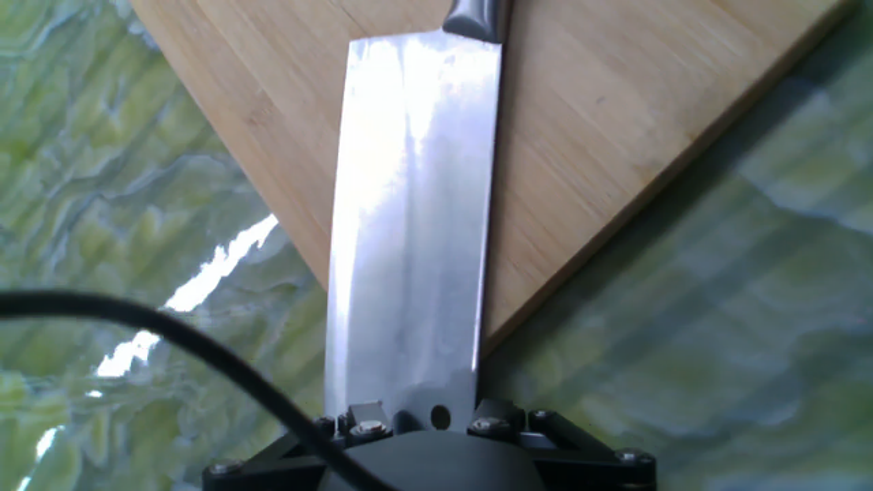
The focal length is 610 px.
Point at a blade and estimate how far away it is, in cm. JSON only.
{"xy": [423, 79], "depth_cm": 26.7}
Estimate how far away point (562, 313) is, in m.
0.25
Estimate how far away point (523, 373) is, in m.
0.26
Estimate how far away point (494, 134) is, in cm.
25.3
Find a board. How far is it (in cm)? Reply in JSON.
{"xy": [634, 74], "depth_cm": 23.4}
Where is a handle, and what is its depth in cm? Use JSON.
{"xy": [483, 26], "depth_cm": 25.2}
